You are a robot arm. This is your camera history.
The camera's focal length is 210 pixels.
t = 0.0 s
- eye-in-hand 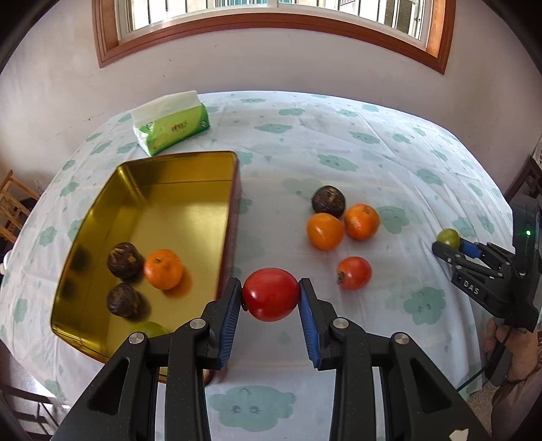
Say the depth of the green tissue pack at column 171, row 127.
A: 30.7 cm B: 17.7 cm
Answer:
A
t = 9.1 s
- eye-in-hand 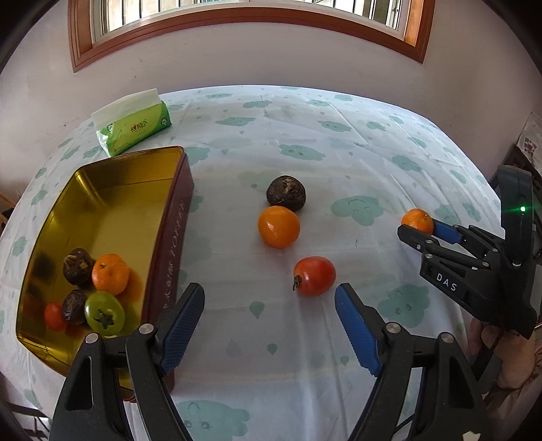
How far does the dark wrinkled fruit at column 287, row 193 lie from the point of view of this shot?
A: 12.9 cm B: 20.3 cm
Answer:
B
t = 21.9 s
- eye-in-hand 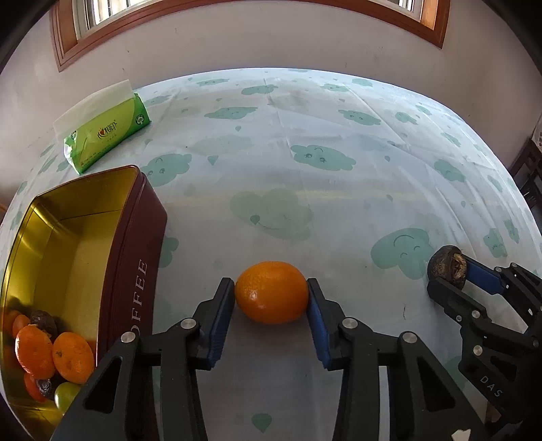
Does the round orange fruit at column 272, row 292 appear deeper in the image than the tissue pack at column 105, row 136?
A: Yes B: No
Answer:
B
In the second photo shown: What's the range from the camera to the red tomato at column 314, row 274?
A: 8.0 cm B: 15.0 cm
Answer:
B
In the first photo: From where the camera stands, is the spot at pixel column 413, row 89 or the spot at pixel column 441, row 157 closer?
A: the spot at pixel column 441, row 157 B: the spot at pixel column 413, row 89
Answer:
A
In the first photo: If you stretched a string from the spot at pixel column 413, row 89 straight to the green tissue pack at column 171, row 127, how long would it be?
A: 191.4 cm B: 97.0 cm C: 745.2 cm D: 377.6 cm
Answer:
B
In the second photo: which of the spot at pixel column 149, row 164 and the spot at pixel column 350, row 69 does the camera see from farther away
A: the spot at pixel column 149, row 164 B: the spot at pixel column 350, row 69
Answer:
B
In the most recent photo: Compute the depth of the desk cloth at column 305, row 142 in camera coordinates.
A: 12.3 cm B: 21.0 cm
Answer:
B
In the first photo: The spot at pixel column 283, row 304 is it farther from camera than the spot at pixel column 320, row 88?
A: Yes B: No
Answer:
B
